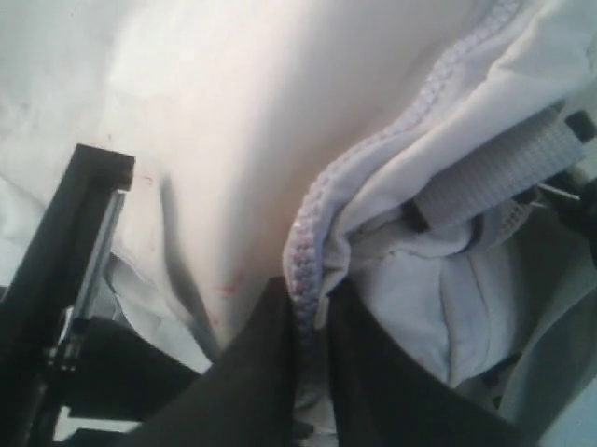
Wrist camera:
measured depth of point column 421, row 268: 0.123 m
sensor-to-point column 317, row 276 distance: 0.101 m
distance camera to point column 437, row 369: 0.130 m
